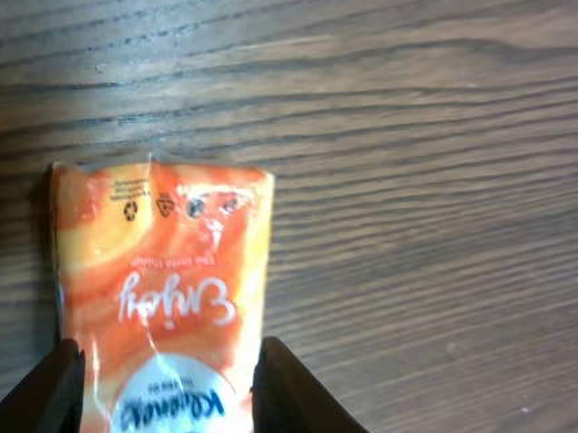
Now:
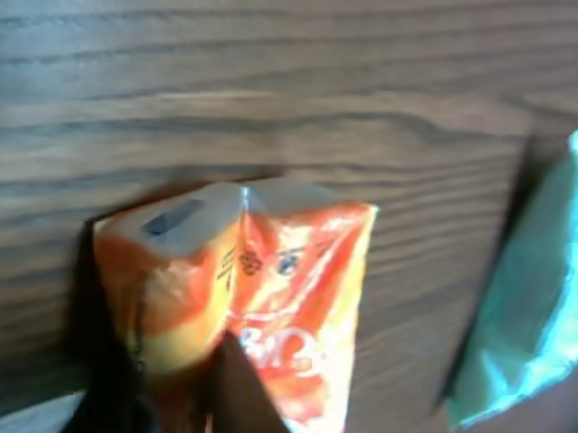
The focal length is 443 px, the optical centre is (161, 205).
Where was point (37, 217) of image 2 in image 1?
[161, 138]
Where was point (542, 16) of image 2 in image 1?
out of view
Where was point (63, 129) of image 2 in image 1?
[172, 78]
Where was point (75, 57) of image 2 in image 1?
[175, 30]
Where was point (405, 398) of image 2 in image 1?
[539, 330]
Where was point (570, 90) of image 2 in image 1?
out of view
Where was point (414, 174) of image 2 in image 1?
[496, 93]
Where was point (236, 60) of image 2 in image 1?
[293, 15]
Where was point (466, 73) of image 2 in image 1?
out of view
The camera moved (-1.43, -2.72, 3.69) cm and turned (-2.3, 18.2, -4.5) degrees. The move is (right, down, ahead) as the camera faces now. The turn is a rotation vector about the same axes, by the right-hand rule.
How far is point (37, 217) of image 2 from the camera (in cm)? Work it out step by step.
Same point in image 1: (161, 138)
Lens distortion: small
Without the rotation = (161, 138) rotated by (2.3, -18.2, 4.5) degrees = (21, 110)
Disparity in y = 110 - 217 = -107 px
Pixels from centre = 110 - 205 = -95 px
Depth = (focal length * move down - pixels from centre * move ahead) / disparity = (443 * (-2.72) - (-95) * 3.69) / (-107) = (-1204.96 - (-350.55)) / (-107) = -854.41 / (-107) = 8.0 cm
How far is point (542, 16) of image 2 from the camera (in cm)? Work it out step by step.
Same point in image 1: out of view, so can't triangulate
Estimated depth ~ 14.9 cm
